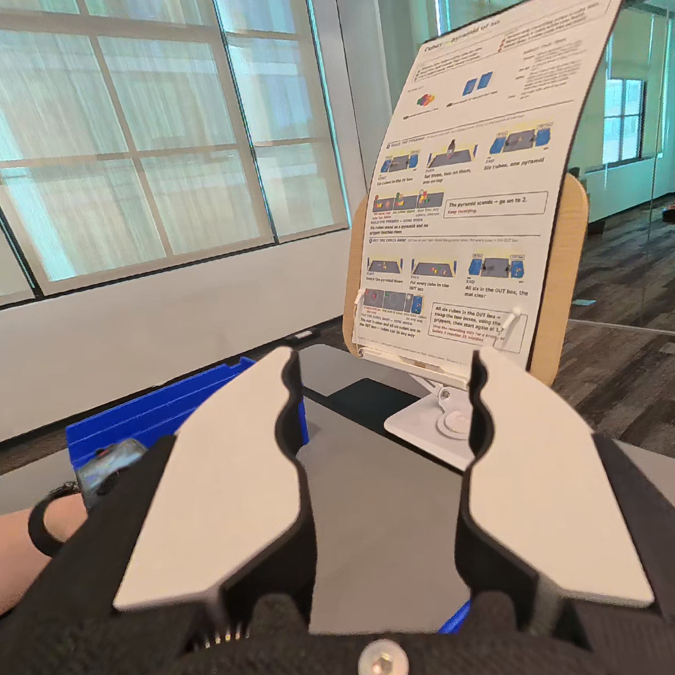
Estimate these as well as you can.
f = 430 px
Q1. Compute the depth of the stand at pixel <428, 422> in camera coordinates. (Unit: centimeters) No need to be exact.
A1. 64

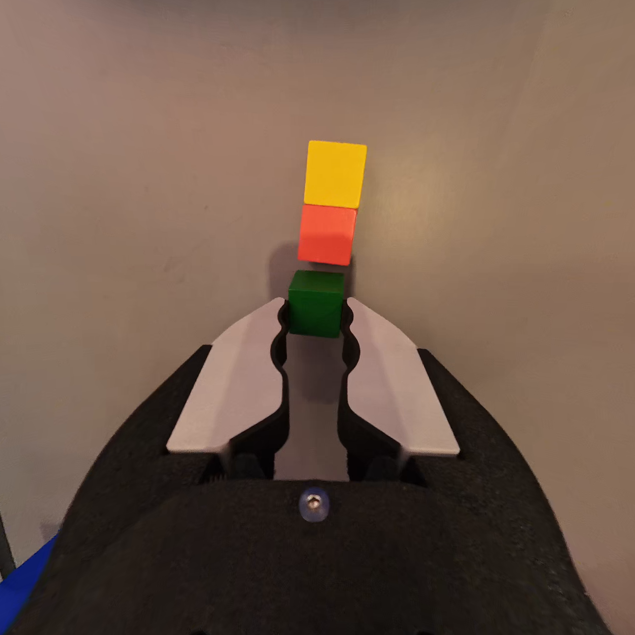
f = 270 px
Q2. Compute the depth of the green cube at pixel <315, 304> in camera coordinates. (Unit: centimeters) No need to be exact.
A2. 12

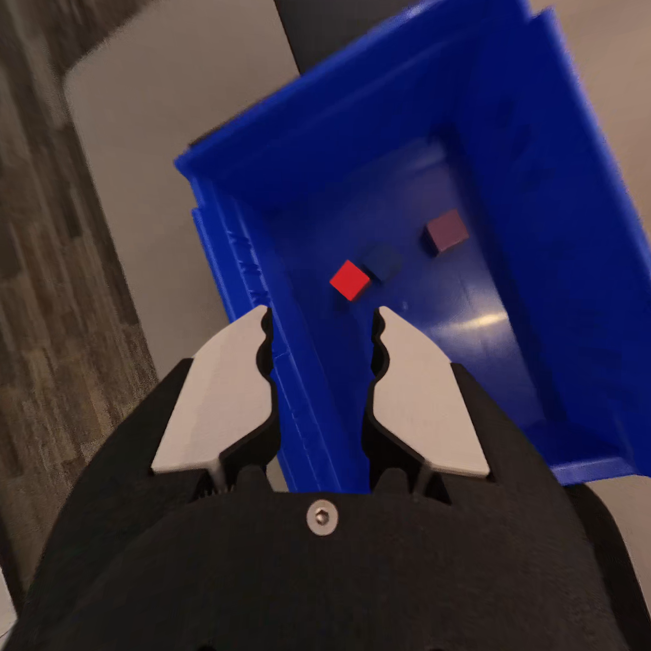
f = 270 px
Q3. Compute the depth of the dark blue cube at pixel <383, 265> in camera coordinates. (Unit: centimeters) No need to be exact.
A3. 22

